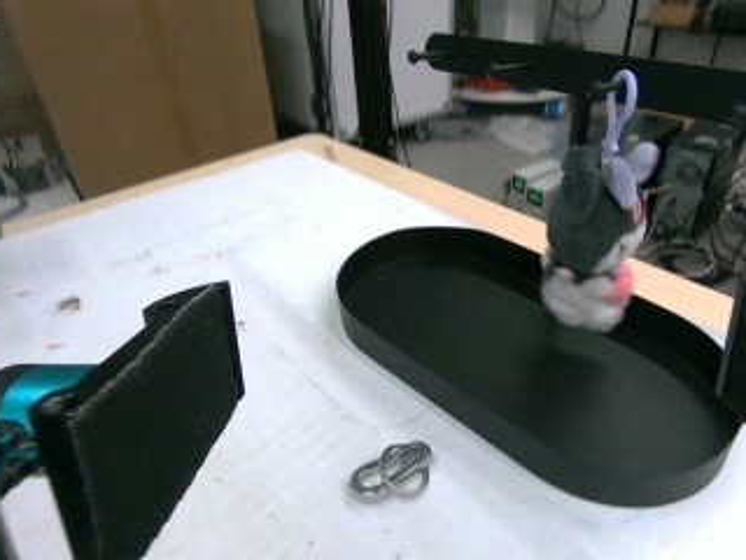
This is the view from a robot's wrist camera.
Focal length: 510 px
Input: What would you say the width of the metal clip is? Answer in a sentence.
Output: From the image, the width of the metal clip is estimated at 2.6 cm.
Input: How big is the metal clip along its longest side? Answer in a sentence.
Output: Judging from the image, the metal clip is about 4.4 cm long.
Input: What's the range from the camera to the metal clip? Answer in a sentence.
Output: The distance from the camera to the metal clip is 28.4 cm.
